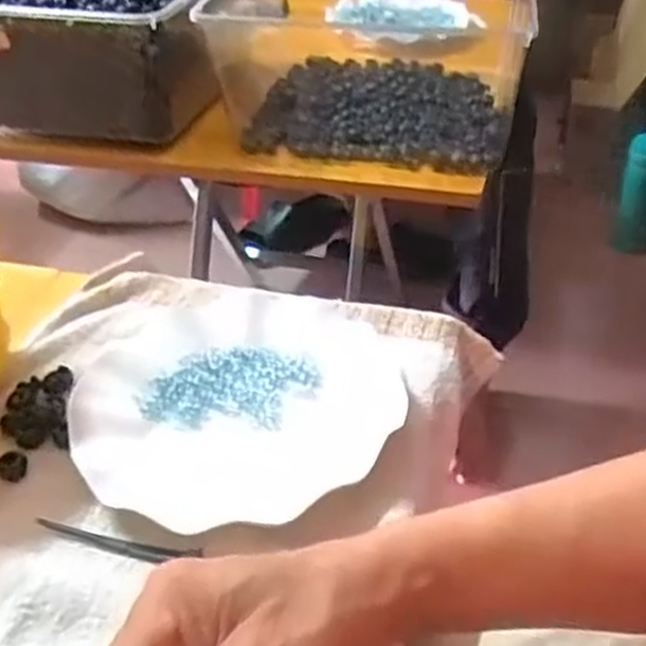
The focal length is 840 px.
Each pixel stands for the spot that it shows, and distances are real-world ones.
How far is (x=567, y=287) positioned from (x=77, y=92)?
113.1cm

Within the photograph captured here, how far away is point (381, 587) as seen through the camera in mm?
342

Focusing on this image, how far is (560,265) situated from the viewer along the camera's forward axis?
1.638 metres

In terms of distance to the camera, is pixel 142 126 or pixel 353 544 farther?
pixel 142 126

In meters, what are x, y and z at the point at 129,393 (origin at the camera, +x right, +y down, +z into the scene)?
(-0.113, 0.040, 0.523)

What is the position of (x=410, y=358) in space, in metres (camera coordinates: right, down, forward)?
(0.059, 0.022, 0.548)

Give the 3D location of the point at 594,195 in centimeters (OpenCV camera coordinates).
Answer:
(53.0, -24.8, 156.5)

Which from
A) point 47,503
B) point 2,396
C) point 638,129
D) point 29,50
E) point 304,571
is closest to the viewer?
point 304,571

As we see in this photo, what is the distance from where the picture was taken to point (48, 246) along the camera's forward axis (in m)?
1.749

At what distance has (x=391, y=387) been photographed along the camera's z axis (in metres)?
0.520

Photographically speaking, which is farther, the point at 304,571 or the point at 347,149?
the point at 347,149

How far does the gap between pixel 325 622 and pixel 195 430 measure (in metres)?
0.205

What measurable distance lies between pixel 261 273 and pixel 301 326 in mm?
894

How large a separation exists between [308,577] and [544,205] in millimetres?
1378

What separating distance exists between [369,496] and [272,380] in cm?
11.3

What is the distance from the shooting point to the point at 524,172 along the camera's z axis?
1542 mm

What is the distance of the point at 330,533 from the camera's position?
0.440 metres

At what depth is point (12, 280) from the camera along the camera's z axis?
0.673 metres

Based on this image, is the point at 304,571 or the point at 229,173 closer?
the point at 304,571

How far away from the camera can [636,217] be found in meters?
1.525

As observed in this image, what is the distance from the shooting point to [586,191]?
1.568 metres

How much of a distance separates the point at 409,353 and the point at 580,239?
1.142 m

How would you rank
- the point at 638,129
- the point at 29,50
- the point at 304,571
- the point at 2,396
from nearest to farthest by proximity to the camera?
the point at 304,571
the point at 2,396
the point at 29,50
the point at 638,129
